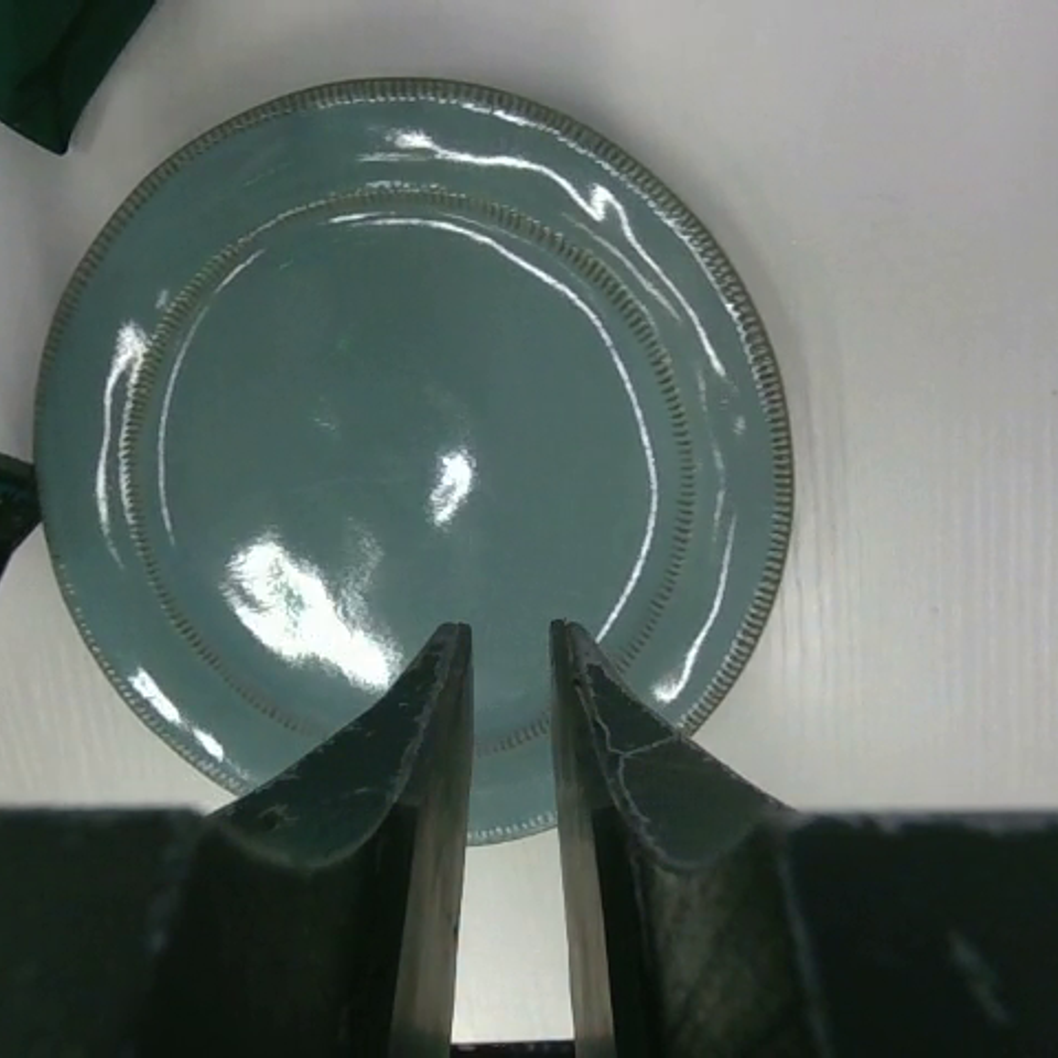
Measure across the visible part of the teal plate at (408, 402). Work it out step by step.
Actual span ≈ 22.4 cm
Opposite edges: (43, 373), (787, 529)
Apparent span = √((787 − 43)² + (529 − 373)²) = 760 px
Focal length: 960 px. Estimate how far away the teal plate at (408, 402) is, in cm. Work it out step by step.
Distance = focal length × actual span ÷ apparent span = 960 × 22.4 ÷ 760 = 28.3 cm
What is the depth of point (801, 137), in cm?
25.8
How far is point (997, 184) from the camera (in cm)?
25.5
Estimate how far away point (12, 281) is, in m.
0.294
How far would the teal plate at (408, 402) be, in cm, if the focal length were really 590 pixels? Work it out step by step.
Distance = focal length × actual span ÷ apparent span = 590 × 22.4 ÷ 760 = 17.4 cm
